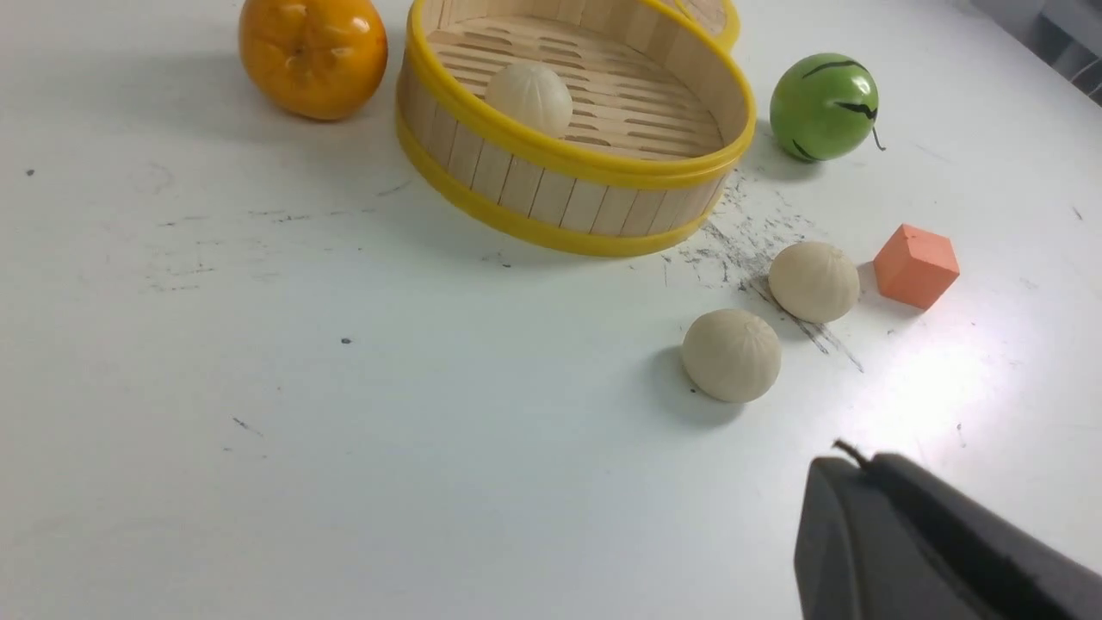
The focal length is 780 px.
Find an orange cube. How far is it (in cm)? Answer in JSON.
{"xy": [916, 265], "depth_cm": 49.1}
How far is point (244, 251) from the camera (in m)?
0.390
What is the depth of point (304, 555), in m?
0.298
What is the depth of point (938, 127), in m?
0.709
